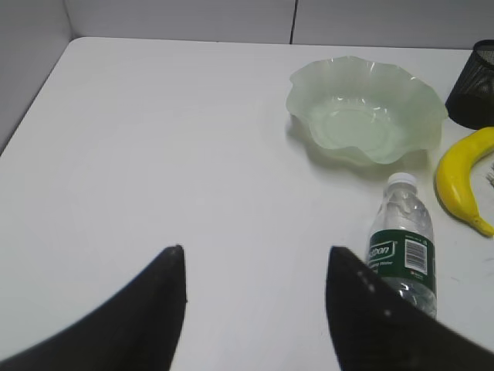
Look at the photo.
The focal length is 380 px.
the bottle at 403,247 ahead of fingertips along the gripper's axis ... 19 cm
required lateral move for the bottle at 403,247 ... right
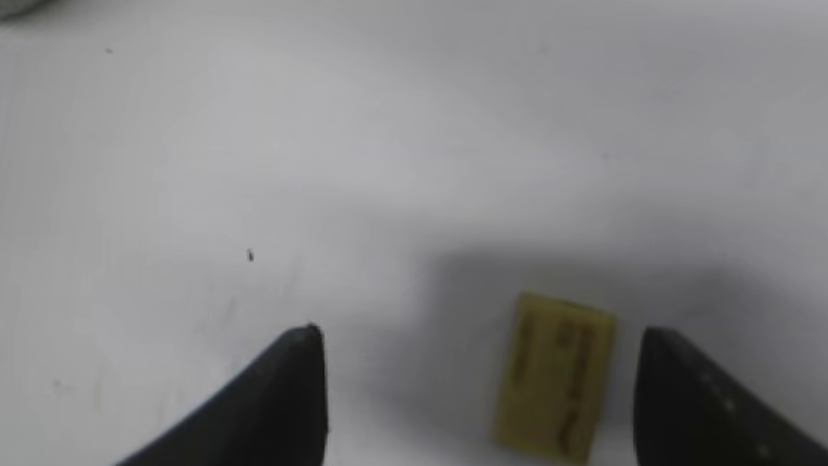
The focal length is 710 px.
the eraser at 556,378 ahead of fingertips along the gripper's axis ... 3 cm
required lateral move for the eraser at 556,378 ... right
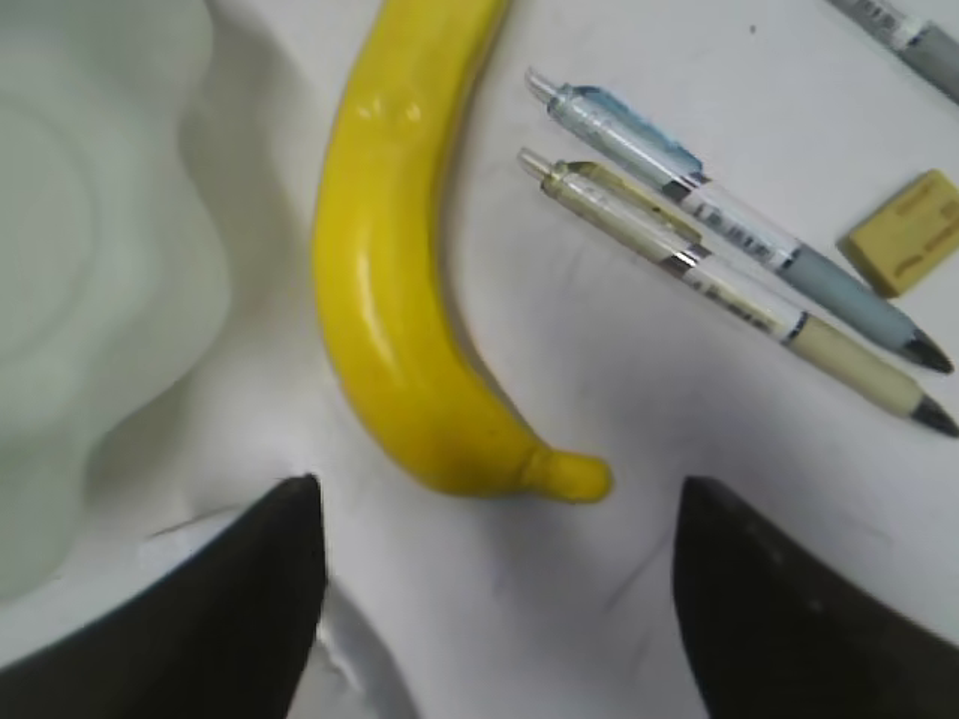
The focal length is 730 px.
the banana at 391,286 ahead of fingertips along the gripper's axis ... 9 cm
required lateral move for the banana at 391,286 ... left
